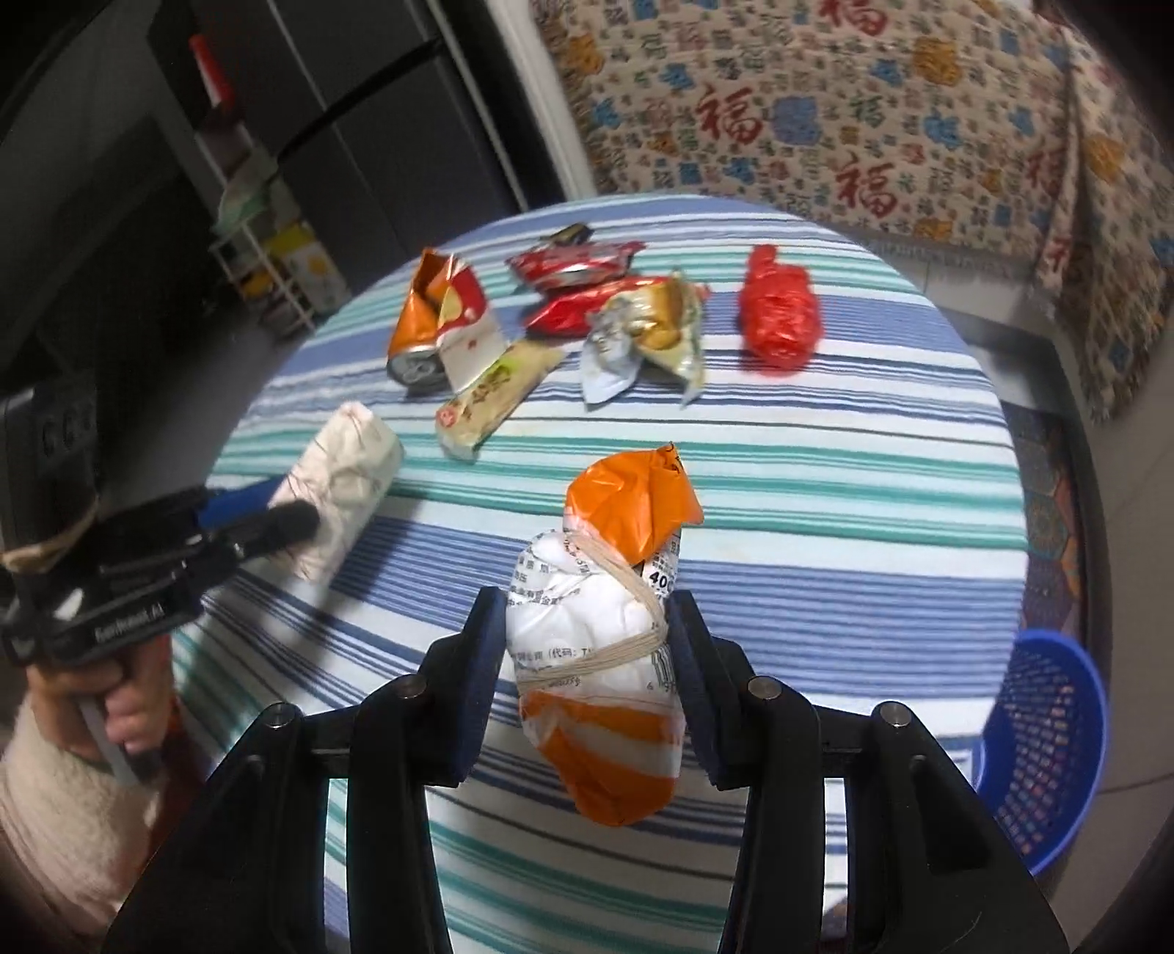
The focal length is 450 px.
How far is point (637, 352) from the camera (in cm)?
23.6
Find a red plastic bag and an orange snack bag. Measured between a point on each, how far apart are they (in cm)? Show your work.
Red plastic bag: pixel (776, 303), depth ~ 21.6 cm
Orange snack bag: pixel (585, 617), depth ~ 9.9 cm
Offset across the image ~ 16.6 cm
Depth offset = 21.6 - 9.9 = 11.7 cm
Distance = sqrt(offset across the image**2 + depth offset**2) = sqrt(16.6**2 + 11.7**2) = 20.3 cm
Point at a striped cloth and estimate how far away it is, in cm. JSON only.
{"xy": [858, 551], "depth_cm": 16.0}
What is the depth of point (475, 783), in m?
0.147
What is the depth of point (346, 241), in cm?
119.6
